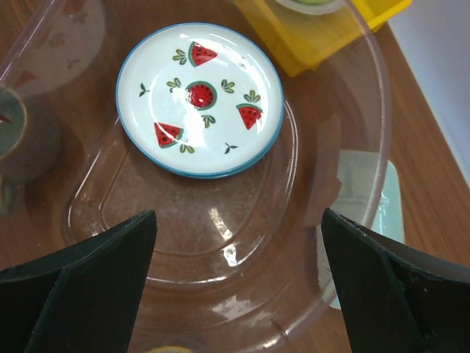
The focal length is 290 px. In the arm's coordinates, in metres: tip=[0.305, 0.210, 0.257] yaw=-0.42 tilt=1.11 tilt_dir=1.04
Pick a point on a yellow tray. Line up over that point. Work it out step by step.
Yellow tray: pixel (283, 27)
Spot straight below the gripper: (199, 233)
Offset right in the image ≈ 0.092 m
Offset up in the image ≈ 0.259 m
Image right, in the arm's axes = (cos(yaw), sin(yaw)) = (cos(-0.42), sin(-0.42)) = (0.913, -0.408)
Image up, in the arm's axes = (-sin(yaw), cos(yaw)) = (0.408, 0.913)
Move = offset right * image right + offset up * image up = 0.092 * (0.913, -0.408) + 0.259 * (0.408, 0.913) = (0.190, 0.199) m
New position = tip + move = (0.305, 0.210) + (0.190, 0.199) = (0.495, 0.409) m
Distance to move = sqrt(0.190^2 + 0.199^2) = 0.275 m
Lined up before moving (within 0.02 m)? 0.275 >= 0.02, so no
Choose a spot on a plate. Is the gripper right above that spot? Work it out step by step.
Plate: pixel (200, 97)
Spot straight below the gripper: (199, 233)
Offset right in the image ≈ -0.009 m
Offset up in the image ≈ 0.169 m
Image right, in the arm's axes = (cos(yaw), sin(yaw)) = (cos(-0.42), sin(-0.42)) = (0.913, -0.408)
Image up, in the arm's axes = (-sin(yaw), cos(yaw)) = (0.408, 0.913)
Move = offset right * image right + offset up * image up = -0.009 * (0.913, -0.408) + 0.169 * (0.408, 0.913) = (0.061, 0.158) m
New position = tip + move = (0.305, 0.210) + (0.061, 0.158) = (0.366, 0.368) m
Distance to move = sqrt(0.061^2 + 0.158^2) = 0.169 m
Lined up (within 0.02 m)? 0.169 >= 0.02, so no
